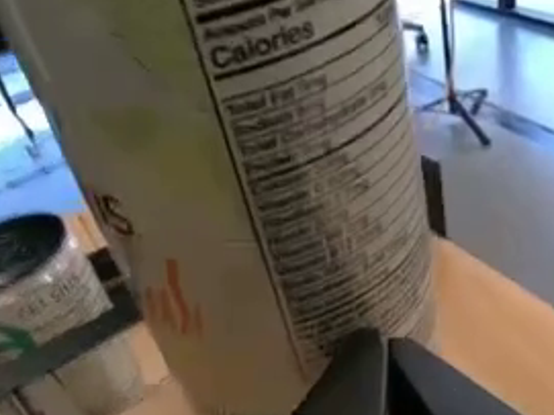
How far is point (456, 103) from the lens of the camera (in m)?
2.389

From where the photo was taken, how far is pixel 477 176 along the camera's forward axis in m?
2.081

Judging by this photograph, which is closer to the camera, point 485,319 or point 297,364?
point 297,364

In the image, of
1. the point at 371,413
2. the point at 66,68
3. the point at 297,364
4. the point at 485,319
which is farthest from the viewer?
the point at 485,319

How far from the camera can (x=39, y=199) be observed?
8.366ft

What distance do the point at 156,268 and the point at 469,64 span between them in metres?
2.838

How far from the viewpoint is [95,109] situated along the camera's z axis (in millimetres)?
96

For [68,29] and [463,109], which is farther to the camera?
[463,109]

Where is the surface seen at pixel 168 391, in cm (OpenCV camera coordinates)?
(-3.3, 5.7, 20.5)

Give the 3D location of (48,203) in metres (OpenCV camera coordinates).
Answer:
(-0.826, -0.011, 2.506)

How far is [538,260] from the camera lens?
168.6 cm

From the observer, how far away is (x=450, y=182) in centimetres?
209.0

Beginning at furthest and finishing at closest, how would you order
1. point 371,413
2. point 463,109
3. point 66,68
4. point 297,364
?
1. point 463,109
2. point 297,364
3. point 66,68
4. point 371,413

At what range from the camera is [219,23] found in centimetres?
8.6

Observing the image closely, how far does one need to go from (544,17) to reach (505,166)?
1139mm

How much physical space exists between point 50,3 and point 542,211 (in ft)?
6.326

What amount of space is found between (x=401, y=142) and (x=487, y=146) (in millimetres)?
2223

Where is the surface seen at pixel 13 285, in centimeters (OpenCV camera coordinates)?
(-10.2, 3.1, 26.8)

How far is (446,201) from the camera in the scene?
2.021 meters

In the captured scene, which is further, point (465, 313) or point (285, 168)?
point (465, 313)

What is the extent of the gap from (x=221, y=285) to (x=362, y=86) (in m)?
0.038

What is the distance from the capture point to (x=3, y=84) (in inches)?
125.25

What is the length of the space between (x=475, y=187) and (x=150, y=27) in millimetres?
2058
